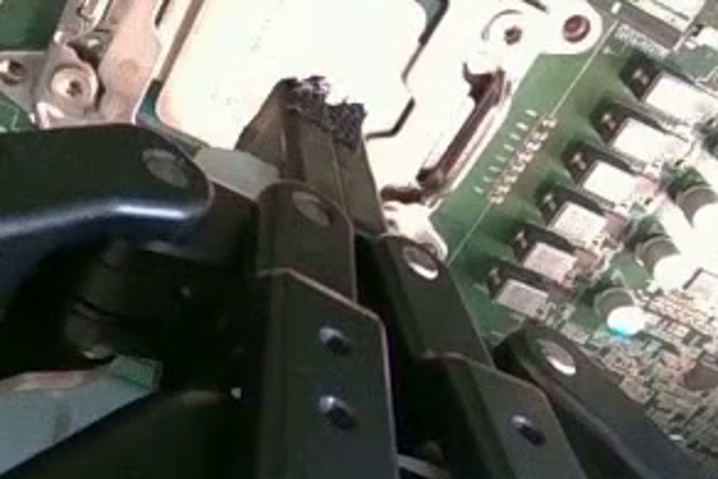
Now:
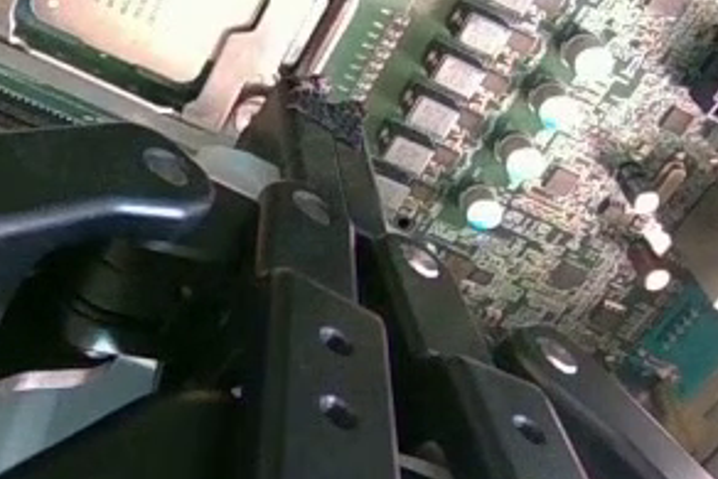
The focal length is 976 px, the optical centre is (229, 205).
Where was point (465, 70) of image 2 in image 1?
[613, 174]
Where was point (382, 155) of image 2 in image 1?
[520, 261]
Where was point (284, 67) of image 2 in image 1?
[420, 170]
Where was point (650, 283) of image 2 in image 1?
out of view
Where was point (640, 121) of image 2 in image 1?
out of view
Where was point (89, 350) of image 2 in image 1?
on the gripper
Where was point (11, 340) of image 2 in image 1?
on the gripper
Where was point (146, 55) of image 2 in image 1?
hidden
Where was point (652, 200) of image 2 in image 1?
out of view
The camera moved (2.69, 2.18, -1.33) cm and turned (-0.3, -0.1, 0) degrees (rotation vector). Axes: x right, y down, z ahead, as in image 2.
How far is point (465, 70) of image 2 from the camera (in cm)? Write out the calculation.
In image 1: (613, 174)
Lens distortion: small
With the camera's turn undone = (613, 174) rotated by (0.3, 0.1, 0) degrees = (615, 169)
Parallax in x = 615 - 465 = 150 px
Pixels from centre = 615 - 229 = 386 px
Depth = (focal length * move right - pixels from centre * move ahead) / parallax = (976 * 2.69 - 386 * (-1.33)) / 150 = (2625.44 - (-513.38)) / 150 = 3138.82 / 150 = 20.9 cm
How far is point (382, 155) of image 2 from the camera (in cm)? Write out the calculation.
In image 1: (520, 261)
Lens distortion: small
With the camera's turn undone = (520, 261) rotated by (0.3, 0.1, 0) degrees = (522, 256)
Parallax in x = 522 - 382 = 140 px
Pixels from centre = 522 - 229 = 293 px
Depth = (focal length * move right - pixels from centre * move ahead) / parallax = (976 * 2.69 - 293 * (-1.33)) / 140 = (2625.44 - (-389.69)) / 140 = 3015.13 / 140 = 21.5 cm
